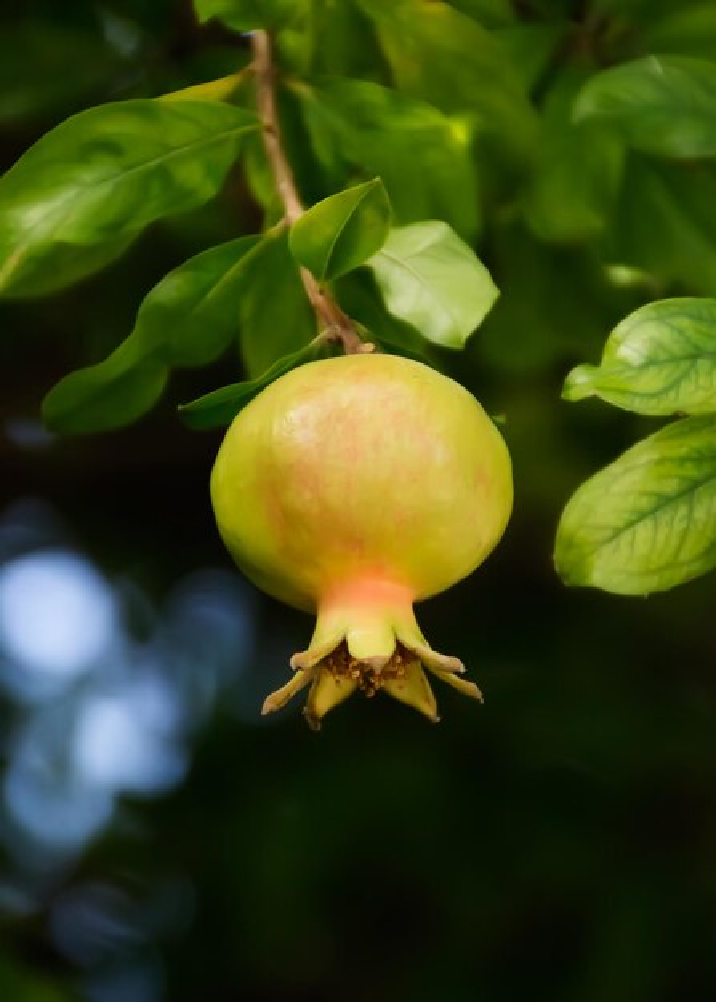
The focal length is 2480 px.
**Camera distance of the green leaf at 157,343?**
533mm

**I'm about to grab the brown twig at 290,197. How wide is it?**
4mm

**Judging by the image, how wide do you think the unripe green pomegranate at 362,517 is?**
63mm

